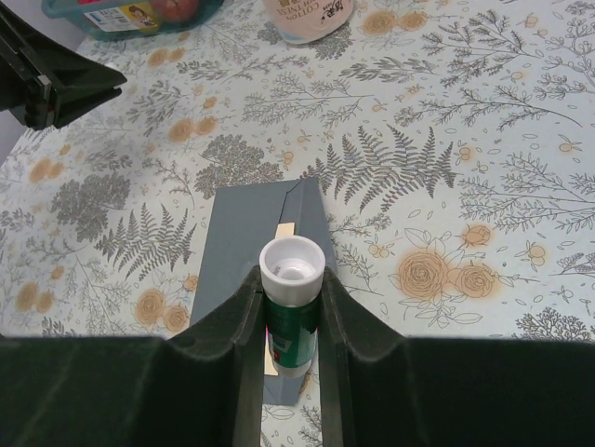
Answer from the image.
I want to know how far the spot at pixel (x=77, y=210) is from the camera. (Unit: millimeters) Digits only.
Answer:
514
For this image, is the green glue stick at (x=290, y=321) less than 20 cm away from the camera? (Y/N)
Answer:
Y.
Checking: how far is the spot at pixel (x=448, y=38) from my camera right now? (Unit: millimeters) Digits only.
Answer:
393
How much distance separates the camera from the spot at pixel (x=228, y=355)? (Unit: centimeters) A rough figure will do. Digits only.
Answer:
7
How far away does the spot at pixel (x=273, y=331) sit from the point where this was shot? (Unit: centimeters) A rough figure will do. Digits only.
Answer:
13
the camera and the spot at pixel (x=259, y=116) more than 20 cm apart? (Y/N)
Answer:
Y.
